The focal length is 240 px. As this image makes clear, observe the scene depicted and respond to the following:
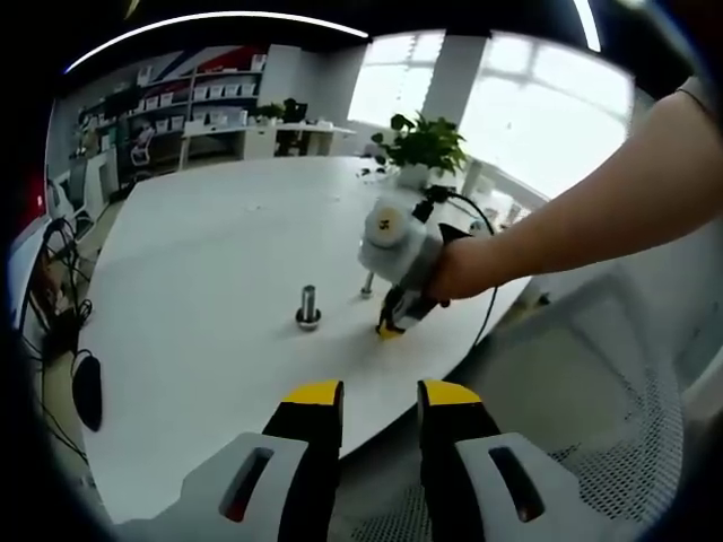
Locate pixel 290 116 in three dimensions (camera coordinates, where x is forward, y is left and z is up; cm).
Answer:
(296.8, 134.9, 248.4)

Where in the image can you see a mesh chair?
(610,452)

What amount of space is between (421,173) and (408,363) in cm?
91.2

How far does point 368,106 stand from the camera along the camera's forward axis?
3.525 m

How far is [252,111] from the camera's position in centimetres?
249.0

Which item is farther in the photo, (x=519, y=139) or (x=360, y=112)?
(x=360, y=112)

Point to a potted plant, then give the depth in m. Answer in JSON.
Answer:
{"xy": [420, 147], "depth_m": 0.893}

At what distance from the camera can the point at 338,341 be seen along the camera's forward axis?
326 mm

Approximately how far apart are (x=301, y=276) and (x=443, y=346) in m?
0.270

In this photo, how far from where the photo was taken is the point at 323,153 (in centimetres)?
316.5

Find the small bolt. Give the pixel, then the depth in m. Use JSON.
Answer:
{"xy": [367, 288], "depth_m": 0.408}

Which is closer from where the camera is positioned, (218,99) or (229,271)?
(229,271)

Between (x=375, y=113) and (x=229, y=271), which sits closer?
(x=229, y=271)

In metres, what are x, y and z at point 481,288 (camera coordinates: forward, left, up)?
(0.228, -0.106, -0.013)

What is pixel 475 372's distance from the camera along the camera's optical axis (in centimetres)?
33.2

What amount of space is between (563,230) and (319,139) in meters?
3.728

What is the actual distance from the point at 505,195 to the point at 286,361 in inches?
82.87

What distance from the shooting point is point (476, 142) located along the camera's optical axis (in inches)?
95.26

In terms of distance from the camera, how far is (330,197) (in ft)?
2.423

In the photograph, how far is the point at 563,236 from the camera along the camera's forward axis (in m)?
0.166
